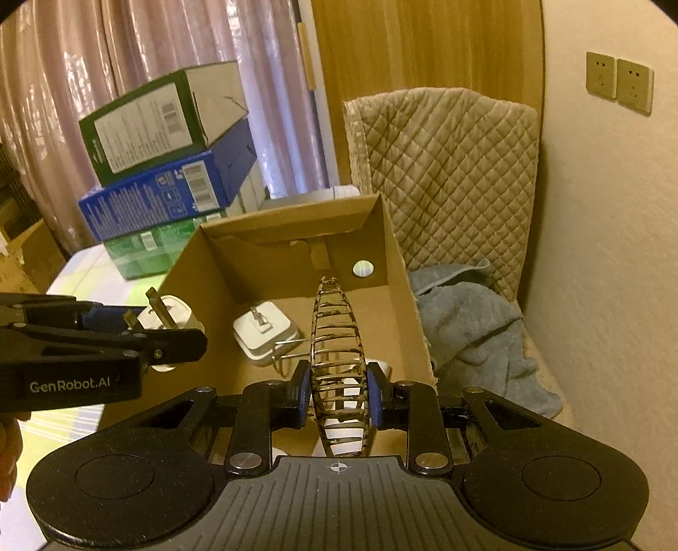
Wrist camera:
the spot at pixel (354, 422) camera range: 11.9 cm
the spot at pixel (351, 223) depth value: 33.6 cm
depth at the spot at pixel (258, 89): 113.4 cm
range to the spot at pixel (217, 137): 40.2 cm
